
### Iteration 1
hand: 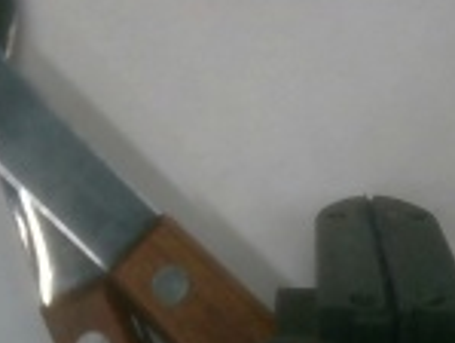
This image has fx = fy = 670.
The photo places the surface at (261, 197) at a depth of 116 millimeters.
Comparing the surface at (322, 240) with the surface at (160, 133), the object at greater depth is the surface at (160, 133).
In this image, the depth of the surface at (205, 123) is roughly 120 millimeters.

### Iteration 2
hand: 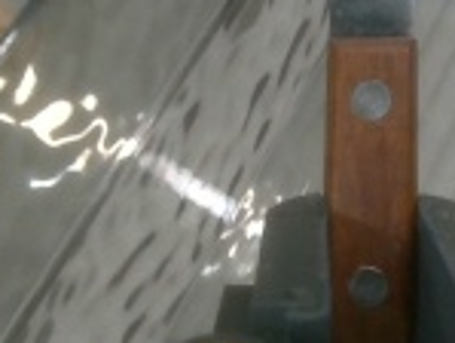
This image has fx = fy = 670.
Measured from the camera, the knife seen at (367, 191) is 83 millimeters away.

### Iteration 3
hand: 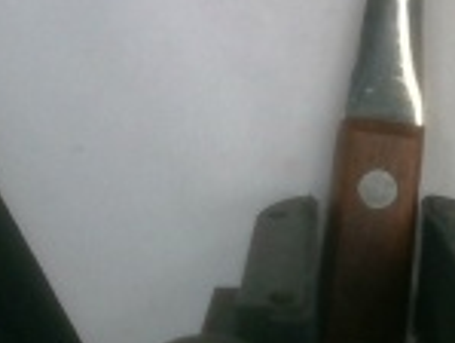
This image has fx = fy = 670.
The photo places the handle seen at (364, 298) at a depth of 87 millimeters.

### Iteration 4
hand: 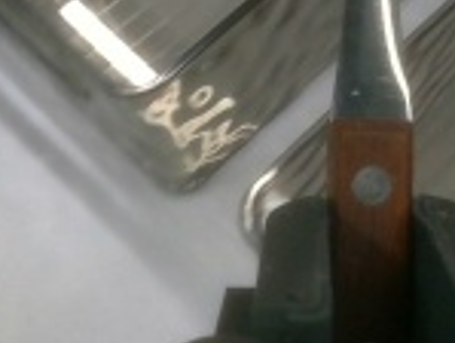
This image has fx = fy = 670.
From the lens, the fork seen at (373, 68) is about 87 millimeters away.

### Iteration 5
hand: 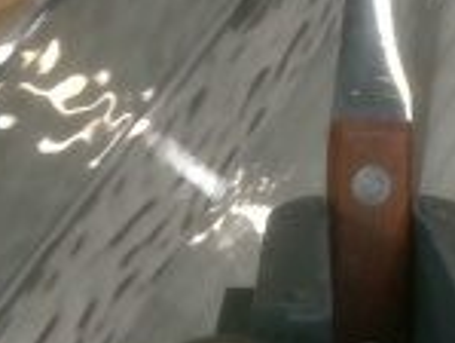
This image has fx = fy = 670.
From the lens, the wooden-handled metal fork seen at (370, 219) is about 85 millimeters away.
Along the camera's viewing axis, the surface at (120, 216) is 172 millimeters out.
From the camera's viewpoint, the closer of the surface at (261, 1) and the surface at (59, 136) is the surface at (261, 1).

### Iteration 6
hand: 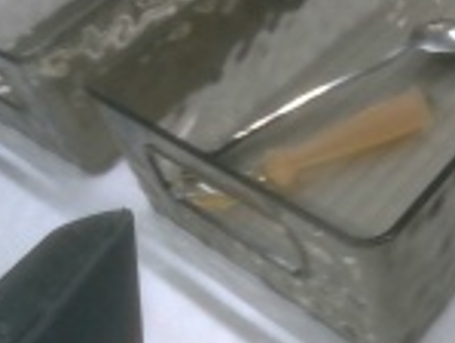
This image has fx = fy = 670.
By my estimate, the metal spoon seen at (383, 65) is 357 millimeters from the camera.
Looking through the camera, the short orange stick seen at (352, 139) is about 309 millimeters away.
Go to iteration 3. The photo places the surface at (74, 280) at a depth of 115 millimeters.
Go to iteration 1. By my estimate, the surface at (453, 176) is 109 millimeters from the camera.
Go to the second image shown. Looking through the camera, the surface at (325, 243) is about 78 millimeters away.
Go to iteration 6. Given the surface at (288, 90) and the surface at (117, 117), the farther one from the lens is the surface at (288, 90).
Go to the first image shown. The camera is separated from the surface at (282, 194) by 115 millimeters.
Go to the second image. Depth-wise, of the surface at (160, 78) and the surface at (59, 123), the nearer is the surface at (59, 123).
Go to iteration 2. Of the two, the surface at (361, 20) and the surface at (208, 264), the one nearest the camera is the surface at (361, 20).
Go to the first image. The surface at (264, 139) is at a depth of 117 millimeters.
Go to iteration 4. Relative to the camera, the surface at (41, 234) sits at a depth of 242 millimeters.
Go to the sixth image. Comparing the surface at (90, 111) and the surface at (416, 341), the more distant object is the surface at (90, 111).
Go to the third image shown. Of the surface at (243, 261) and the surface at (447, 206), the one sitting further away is the surface at (243, 261).
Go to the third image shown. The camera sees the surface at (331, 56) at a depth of 110 millimeters.
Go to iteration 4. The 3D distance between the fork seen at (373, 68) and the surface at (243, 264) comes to 152 millimeters.
